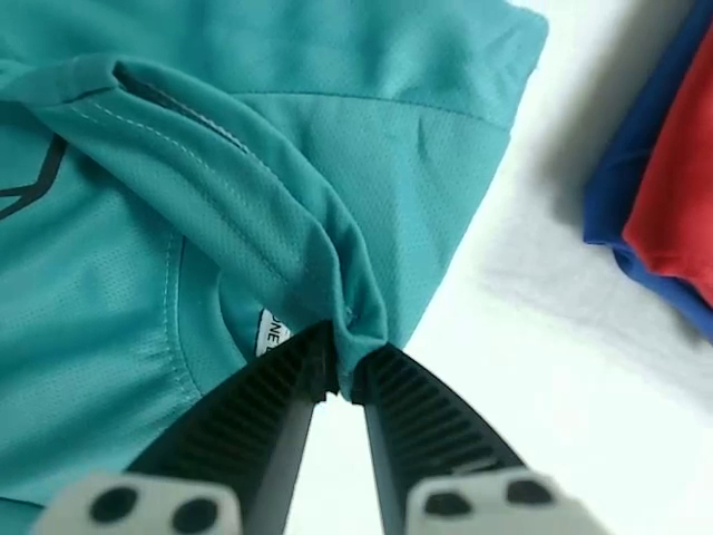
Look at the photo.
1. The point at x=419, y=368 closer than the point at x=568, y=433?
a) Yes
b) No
a)
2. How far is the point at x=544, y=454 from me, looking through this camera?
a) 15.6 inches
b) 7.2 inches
b)
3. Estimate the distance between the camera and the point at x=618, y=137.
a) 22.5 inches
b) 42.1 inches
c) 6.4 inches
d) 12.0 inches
c)
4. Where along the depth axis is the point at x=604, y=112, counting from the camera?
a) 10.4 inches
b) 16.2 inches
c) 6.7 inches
c)
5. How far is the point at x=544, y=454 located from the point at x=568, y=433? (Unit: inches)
0.5 inches
